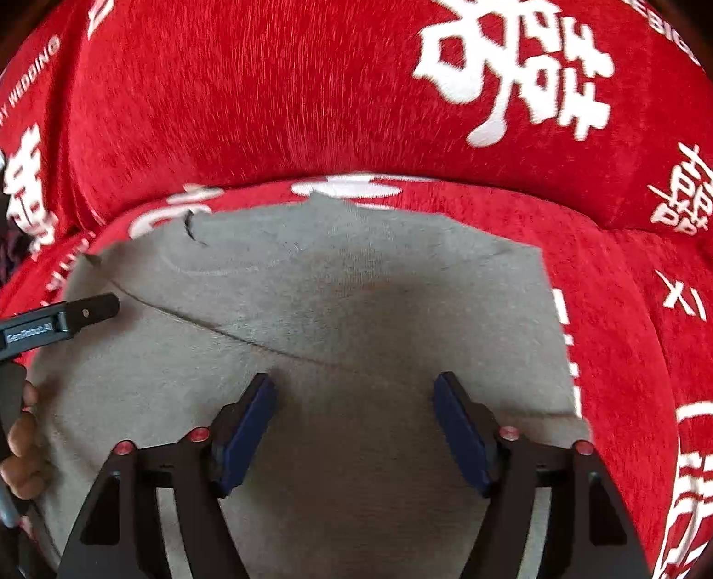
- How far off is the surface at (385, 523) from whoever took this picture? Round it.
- 9 cm
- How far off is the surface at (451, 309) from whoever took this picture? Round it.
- 15 cm
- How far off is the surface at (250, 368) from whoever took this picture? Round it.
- 14 cm
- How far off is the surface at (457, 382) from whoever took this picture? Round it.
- 10 cm
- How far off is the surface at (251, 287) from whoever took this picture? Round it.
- 17 cm
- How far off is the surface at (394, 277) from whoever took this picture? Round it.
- 17 cm
